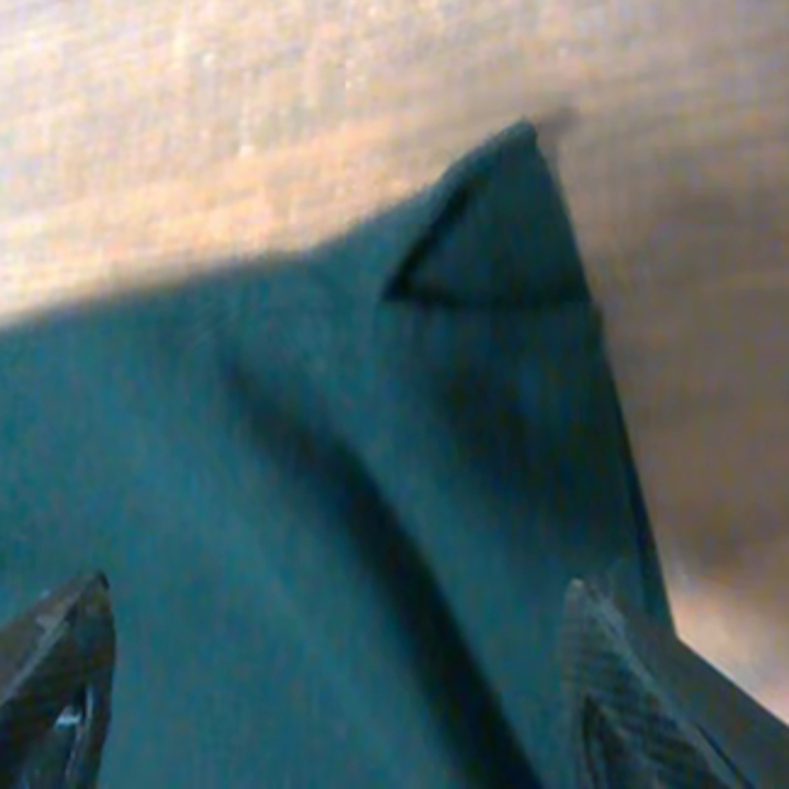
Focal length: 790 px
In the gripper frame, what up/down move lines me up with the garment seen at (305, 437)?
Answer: down: 2.2 cm
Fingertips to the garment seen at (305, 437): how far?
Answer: 8.7 cm
